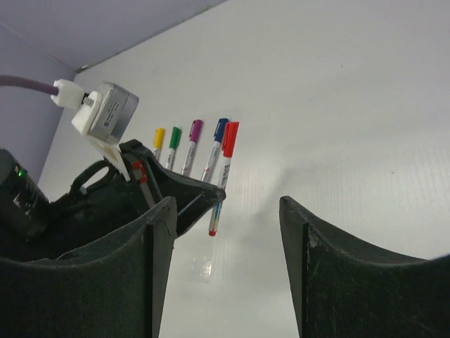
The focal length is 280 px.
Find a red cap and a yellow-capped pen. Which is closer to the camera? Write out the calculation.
Red cap: at (232, 127), depth ≈ 31.7 cm
Yellow-capped pen: at (159, 132), depth ≈ 51.2 cm
Depths: 31.7 < 51.2
Closer to the camera: red cap
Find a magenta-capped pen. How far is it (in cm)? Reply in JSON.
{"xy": [195, 129], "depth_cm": 46.4}
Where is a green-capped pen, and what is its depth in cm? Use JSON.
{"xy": [176, 136], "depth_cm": 48.7}
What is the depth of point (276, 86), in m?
0.418
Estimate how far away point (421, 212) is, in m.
0.268
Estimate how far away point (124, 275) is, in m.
0.076
